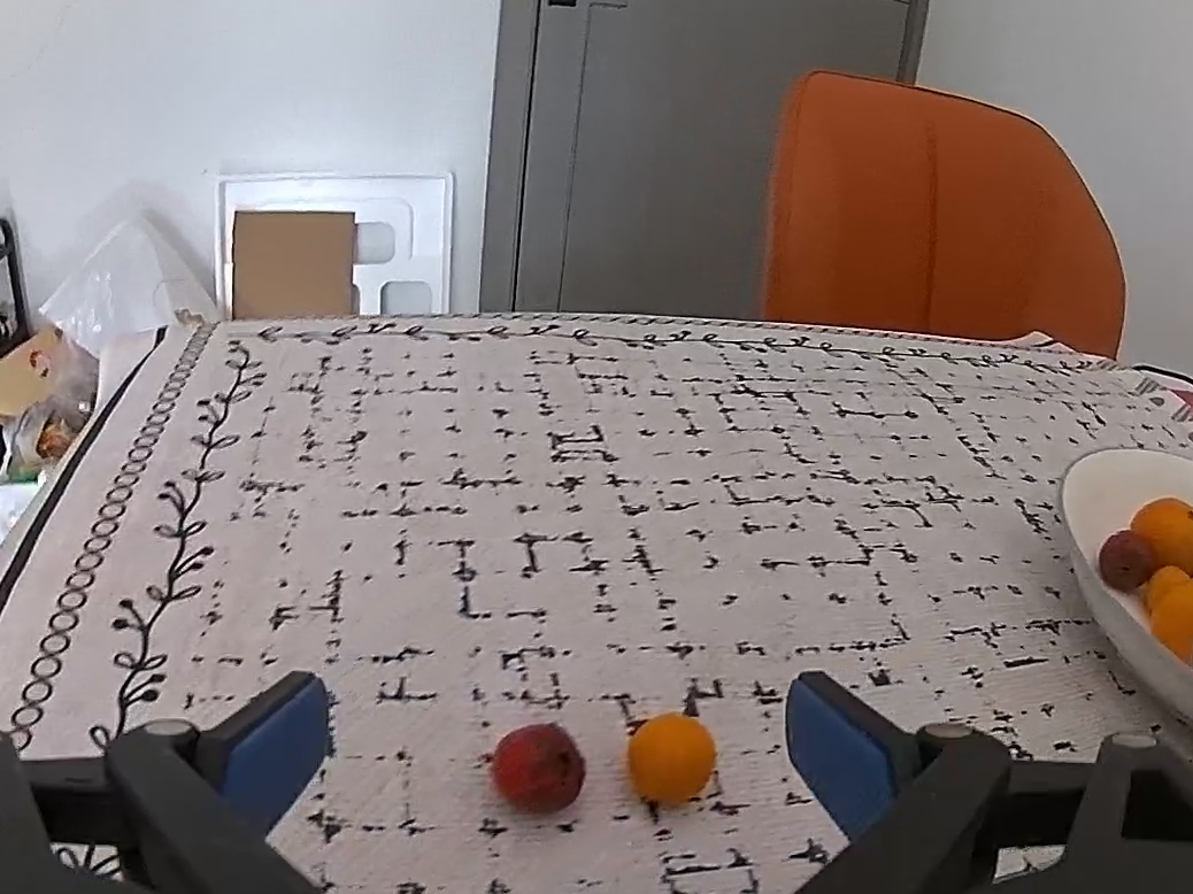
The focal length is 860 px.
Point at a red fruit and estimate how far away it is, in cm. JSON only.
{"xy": [535, 760], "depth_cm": 21.1}
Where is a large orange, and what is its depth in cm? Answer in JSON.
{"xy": [1179, 615], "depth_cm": 26.4}
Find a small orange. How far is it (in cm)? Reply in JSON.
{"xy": [669, 749], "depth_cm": 21.9}
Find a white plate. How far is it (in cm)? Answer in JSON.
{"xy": [1109, 485], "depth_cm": 33.9}
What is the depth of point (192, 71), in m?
1.38
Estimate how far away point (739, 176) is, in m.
1.65
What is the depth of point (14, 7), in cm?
121.9
